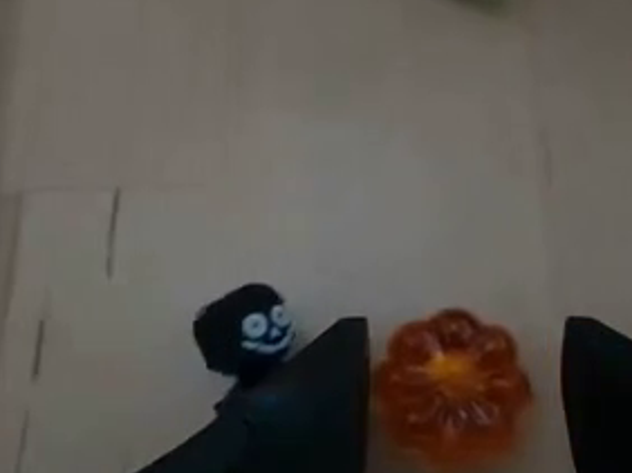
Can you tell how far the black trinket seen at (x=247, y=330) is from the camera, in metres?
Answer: 0.104 metres
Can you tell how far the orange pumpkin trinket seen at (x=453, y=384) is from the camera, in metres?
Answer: 0.107 metres
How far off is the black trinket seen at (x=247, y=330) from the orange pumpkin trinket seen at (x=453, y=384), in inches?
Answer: 1.2 inches
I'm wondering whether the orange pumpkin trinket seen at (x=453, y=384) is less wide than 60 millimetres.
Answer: Yes
